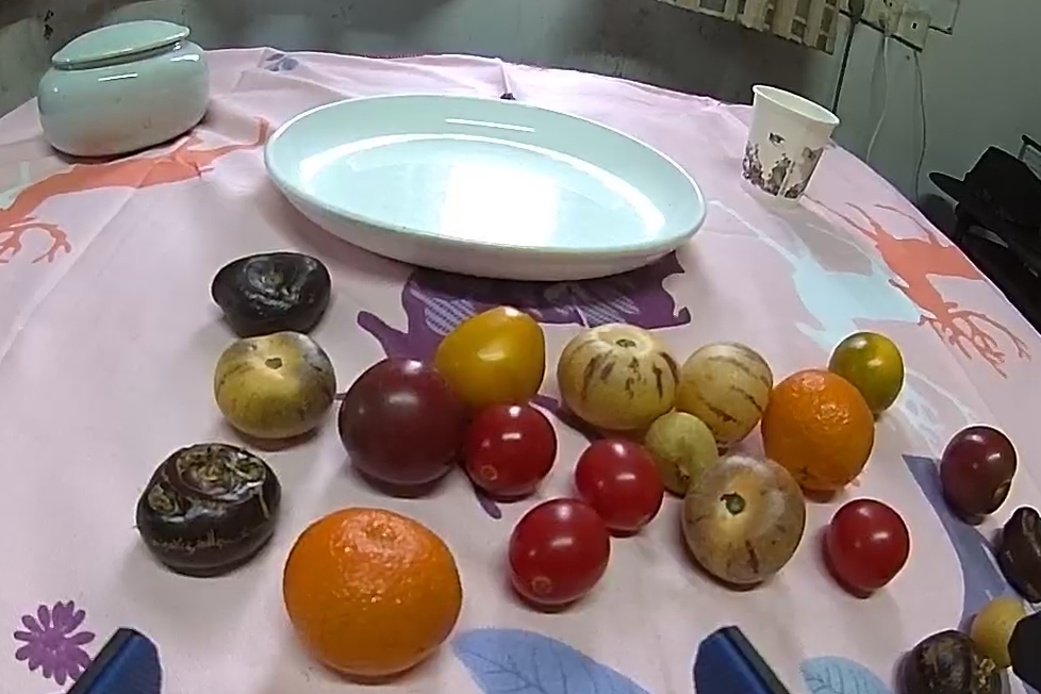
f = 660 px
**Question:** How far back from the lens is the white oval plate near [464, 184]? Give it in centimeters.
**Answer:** That's 37.6 centimeters.

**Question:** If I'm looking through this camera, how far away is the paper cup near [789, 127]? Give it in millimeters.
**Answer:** I'd say 385 millimeters.

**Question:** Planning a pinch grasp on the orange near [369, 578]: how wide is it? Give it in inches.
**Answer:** Looks like 1.7 inches.

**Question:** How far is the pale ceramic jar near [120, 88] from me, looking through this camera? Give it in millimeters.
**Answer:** The pale ceramic jar near [120, 88] sits about 372 millimeters away.

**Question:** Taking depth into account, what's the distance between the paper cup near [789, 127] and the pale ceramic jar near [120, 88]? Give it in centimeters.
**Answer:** Roughly 47.9 centimeters.

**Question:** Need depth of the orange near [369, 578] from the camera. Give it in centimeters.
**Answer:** Estimated at 15.2 centimeters.

